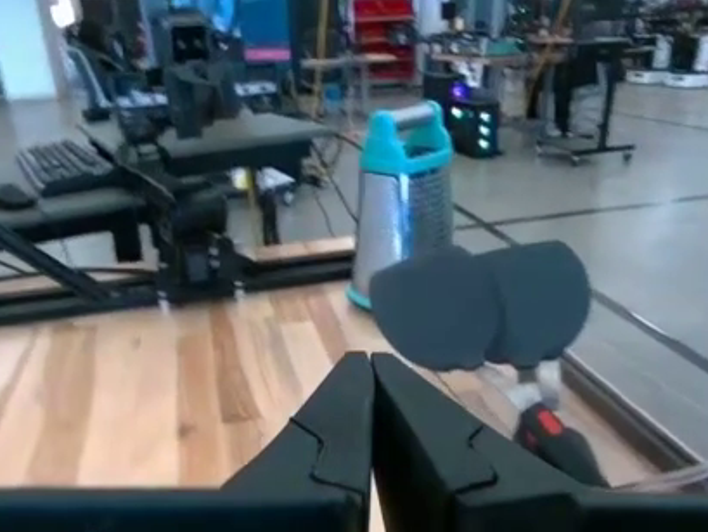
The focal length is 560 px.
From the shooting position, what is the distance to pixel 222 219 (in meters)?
0.775

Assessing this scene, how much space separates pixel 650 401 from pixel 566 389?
0.258 feet

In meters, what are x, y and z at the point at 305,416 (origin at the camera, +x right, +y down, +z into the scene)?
(-0.007, 0.020, 0.075)

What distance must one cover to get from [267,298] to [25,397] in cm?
33.1

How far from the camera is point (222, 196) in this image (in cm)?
77.3

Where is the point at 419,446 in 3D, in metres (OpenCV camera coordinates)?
(0.008, 0.022, 0.069)

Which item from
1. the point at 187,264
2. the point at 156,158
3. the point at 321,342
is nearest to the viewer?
the point at 321,342

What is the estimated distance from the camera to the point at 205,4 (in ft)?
3.667

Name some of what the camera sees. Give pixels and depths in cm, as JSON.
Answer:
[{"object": "keyboard", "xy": [66, 165], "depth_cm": 113.9}]

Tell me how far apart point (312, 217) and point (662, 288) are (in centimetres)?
192.6

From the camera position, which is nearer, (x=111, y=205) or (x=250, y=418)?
(x=250, y=418)

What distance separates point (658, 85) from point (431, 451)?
699.0 cm

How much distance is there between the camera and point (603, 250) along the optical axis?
10.477ft

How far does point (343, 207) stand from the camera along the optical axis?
373.1cm

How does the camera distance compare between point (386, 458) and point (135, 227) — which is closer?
point (386, 458)

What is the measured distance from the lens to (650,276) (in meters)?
2.887

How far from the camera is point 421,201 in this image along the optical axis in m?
0.692

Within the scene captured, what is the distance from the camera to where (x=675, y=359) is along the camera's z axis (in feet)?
7.229
